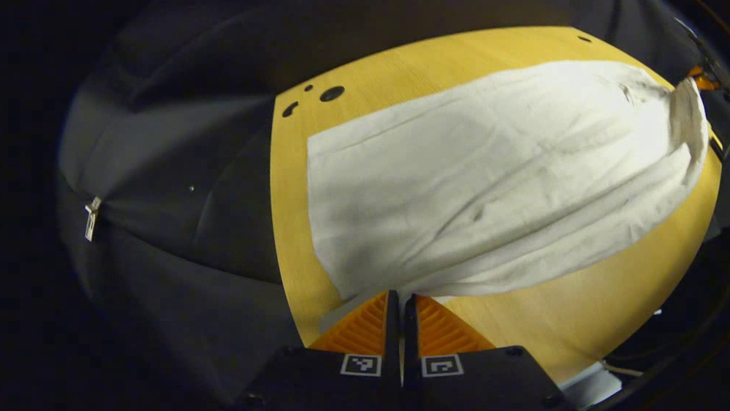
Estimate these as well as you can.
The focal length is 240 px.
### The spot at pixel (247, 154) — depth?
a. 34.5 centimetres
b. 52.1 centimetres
b. 52.1 centimetres

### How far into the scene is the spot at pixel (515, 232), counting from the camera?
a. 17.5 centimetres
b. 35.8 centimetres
a. 17.5 centimetres

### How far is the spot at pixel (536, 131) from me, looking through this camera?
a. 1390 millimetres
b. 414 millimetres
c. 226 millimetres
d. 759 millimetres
c. 226 millimetres

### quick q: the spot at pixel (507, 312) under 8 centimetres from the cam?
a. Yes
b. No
b. No

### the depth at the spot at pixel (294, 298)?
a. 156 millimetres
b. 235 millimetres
b. 235 millimetres

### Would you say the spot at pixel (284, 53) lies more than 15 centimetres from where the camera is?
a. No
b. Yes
b. Yes

